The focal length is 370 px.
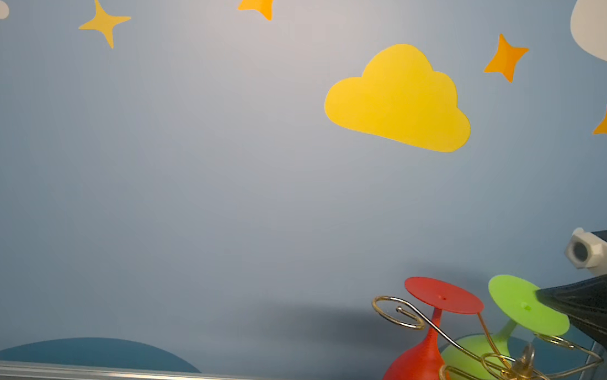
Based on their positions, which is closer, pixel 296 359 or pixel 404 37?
pixel 404 37

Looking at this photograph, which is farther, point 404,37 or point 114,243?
point 404,37

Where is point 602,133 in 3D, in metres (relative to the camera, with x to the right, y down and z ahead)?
(0.519, -0.091, 0.709)

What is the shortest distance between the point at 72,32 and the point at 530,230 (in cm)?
78.3

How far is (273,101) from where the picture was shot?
52.8 cm

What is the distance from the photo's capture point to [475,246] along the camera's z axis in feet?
2.250

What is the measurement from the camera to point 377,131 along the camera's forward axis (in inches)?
23.07

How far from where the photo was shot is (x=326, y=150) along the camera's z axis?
568mm

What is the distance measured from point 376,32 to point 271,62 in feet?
0.518

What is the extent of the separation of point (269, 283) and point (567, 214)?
1.846 feet

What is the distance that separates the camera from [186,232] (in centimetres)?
52.9

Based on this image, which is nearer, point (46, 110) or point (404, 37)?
point (46, 110)

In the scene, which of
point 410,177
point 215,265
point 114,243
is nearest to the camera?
point 114,243

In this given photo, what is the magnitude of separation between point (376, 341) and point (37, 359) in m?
0.545

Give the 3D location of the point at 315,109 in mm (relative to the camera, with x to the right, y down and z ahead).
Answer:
(14, -107, 549)

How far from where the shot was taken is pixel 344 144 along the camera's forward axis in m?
0.574

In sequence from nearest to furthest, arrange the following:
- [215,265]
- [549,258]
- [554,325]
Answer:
[554,325], [215,265], [549,258]

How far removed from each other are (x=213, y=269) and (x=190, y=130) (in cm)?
19.8

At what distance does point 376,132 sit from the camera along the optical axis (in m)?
0.586

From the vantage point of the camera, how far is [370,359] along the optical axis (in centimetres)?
67.6

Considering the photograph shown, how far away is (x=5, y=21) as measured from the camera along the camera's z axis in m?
0.412

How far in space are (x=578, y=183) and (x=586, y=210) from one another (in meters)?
0.058

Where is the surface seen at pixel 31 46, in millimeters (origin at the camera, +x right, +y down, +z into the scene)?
(-327, -160, 424)
